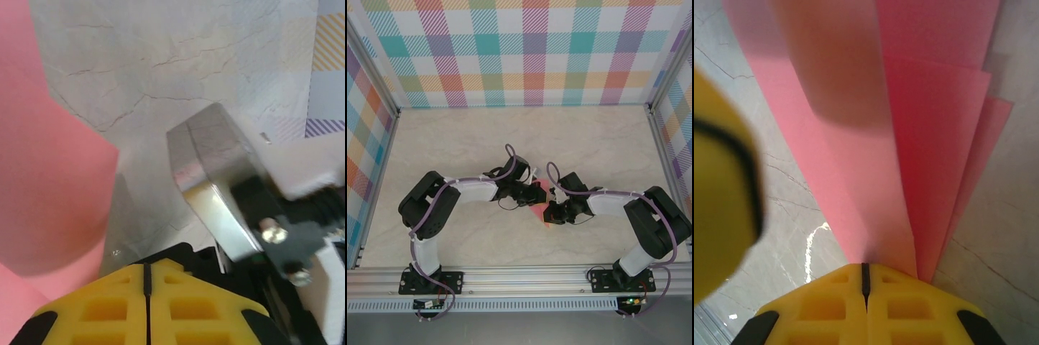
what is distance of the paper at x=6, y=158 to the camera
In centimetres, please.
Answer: Somewhere near 9.2 cm.
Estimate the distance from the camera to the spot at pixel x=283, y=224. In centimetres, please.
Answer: I'd say 7.4 cm.
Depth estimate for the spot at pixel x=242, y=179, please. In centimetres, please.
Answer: I'd say 7.0 cm.
